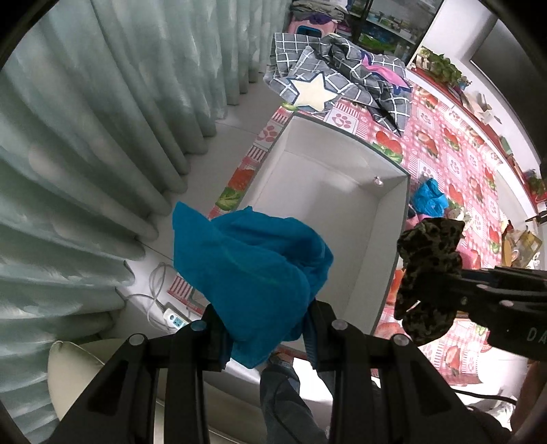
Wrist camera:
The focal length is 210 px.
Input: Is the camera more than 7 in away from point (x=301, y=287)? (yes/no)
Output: No.
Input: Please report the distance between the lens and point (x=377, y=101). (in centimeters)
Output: Approximately 39.1 cm.
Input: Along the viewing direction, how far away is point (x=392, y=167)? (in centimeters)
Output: Approximately 27.2 cm.
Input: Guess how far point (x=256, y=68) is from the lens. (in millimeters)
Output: Approximately 1031 mm.
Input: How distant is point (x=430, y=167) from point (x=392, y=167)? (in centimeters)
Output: Approximately 25.3 cm.
